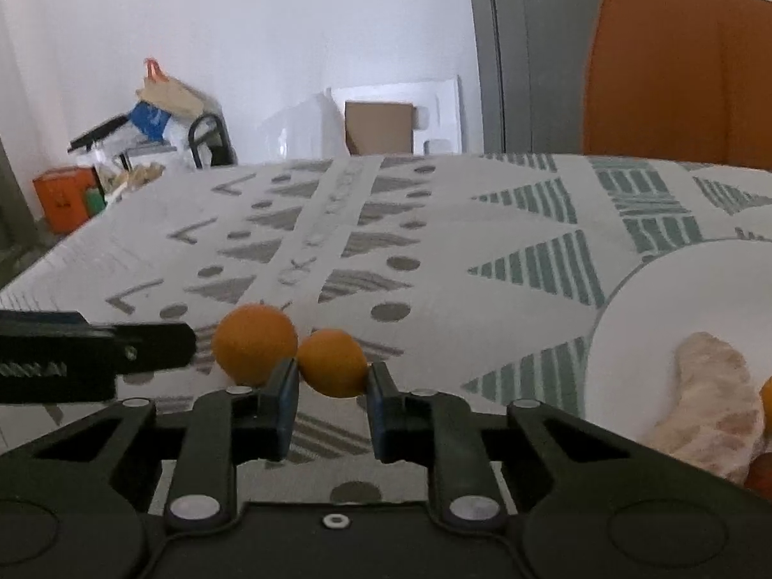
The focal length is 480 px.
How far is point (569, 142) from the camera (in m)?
1.401
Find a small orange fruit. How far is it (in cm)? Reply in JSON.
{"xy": [252, 337], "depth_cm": 19.9}
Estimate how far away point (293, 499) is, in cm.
15.8
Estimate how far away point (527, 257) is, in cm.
24.8
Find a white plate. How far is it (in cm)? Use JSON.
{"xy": [635, 371], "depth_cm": 14.4}
